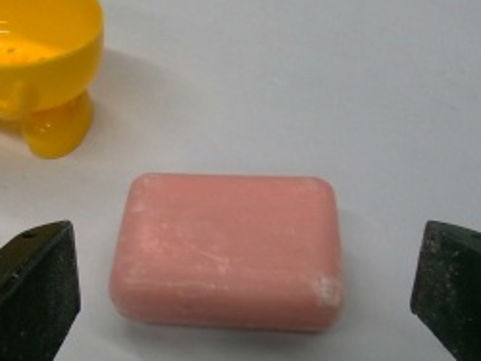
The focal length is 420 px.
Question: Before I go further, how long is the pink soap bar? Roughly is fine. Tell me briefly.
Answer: Roughly 7 centimetres at its longest.

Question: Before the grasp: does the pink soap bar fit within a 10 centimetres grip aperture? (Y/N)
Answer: Y

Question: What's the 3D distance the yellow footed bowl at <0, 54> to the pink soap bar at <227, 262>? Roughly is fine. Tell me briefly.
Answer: About 17 centimetres.

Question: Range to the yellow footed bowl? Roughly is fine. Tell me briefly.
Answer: 21 centimetres.

